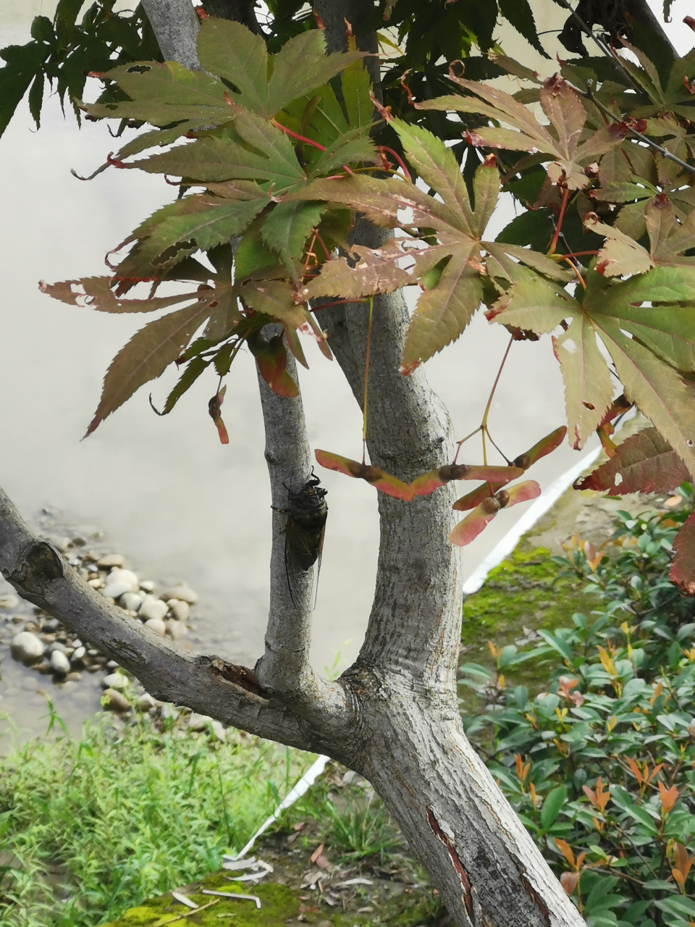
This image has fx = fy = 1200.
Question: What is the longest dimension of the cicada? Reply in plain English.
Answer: Estimated 0.061 metres.

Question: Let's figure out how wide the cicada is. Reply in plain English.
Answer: Looks like 0.018 metres.

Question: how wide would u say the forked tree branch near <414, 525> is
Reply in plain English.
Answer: 0.035 metres, roughly.

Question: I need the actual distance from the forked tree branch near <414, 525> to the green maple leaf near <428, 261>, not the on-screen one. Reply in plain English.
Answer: The distance is about 0.283 metres.

